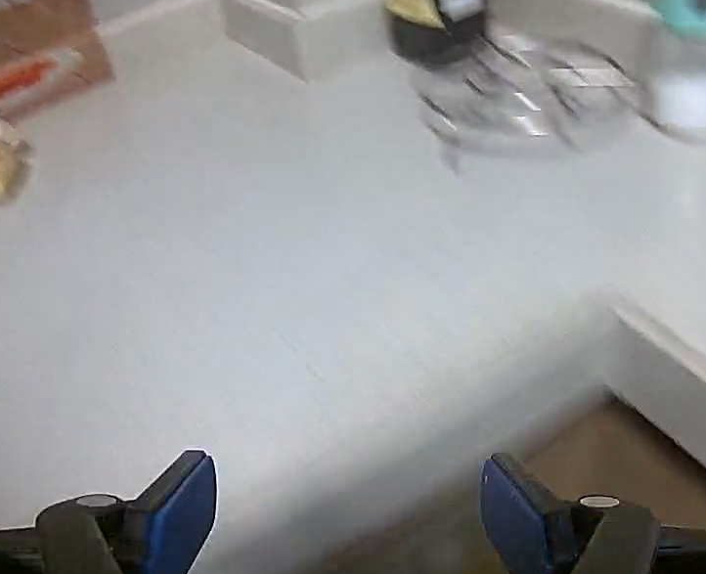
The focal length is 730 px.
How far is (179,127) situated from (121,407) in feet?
1.040

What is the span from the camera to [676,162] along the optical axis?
0.426 metres

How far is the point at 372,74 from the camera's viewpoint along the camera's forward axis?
609 millimetres

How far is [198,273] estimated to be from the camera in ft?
1.365

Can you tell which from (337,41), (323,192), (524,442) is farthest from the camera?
(337,41)

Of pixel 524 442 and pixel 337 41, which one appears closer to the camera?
pixel 524 442

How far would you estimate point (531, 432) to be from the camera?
338 mm

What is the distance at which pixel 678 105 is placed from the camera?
438 millimetres

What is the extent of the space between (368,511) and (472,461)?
55 mm

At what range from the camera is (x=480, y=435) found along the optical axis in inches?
12.59

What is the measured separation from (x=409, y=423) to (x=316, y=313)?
0.300 ft

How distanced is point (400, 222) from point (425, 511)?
0.169 meters

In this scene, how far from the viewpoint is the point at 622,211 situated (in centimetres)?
39.4

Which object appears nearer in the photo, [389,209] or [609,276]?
[609,276]

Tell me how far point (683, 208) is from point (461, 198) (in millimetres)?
133

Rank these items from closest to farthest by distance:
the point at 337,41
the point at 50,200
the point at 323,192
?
the point at 323,192 → the point at 50,200 → the point at 337,41

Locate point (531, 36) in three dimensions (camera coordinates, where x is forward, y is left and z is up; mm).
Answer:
(608, -158, 222)

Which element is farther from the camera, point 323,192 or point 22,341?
point 323,192

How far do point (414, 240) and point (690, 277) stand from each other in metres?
0.152

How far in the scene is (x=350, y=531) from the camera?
0.310m

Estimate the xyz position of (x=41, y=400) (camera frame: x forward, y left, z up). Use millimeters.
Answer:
(350, 160, -58)

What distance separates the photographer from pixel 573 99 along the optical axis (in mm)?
505

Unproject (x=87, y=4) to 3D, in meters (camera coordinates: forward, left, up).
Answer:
(0.677, 0.272, 0.291)
